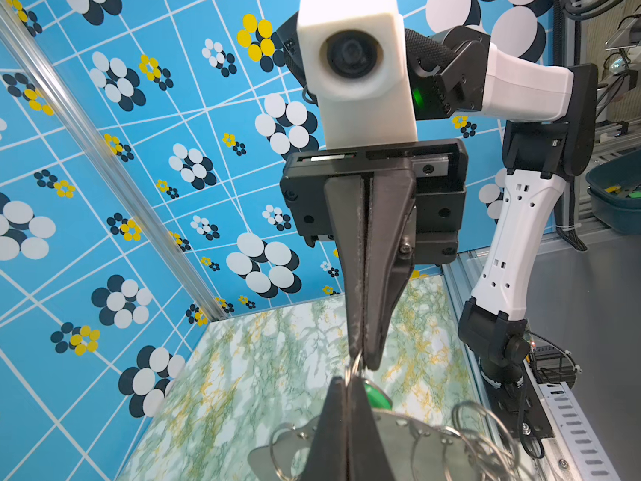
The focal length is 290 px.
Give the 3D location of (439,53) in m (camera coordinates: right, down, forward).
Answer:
(0.093, -0.136, 0.209)

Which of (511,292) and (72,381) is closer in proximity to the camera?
(511,292)

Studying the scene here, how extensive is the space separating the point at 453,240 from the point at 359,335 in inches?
3.46

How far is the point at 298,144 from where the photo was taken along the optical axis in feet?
2.160

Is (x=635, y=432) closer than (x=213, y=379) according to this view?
Yes

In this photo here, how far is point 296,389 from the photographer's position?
62.0 centimetres

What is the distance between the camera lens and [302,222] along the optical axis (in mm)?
177

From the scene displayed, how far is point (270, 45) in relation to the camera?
0.556 meters

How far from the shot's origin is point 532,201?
35.4cm

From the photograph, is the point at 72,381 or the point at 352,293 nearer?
the point at 352,293

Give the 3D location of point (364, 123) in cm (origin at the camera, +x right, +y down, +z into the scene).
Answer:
(2.4, -5.6, 14.4)

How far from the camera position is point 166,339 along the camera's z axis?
0.827 metres

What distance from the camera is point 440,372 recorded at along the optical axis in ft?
1.707

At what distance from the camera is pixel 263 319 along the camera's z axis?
843 millimetres

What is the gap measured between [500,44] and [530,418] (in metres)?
0.583

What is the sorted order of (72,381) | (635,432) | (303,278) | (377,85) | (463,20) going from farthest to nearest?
(303,278), (72,381), (463,20), (635,432), (377,85)

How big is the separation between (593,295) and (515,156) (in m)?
0.355

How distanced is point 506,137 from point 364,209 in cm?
35.8

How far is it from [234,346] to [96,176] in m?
0.518

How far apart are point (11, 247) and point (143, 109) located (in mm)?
347

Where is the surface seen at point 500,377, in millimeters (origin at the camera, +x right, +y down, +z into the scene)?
(290, 205, 446)

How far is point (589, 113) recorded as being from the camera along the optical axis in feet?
1.013

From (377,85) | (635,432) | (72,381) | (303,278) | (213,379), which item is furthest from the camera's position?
(303,278)
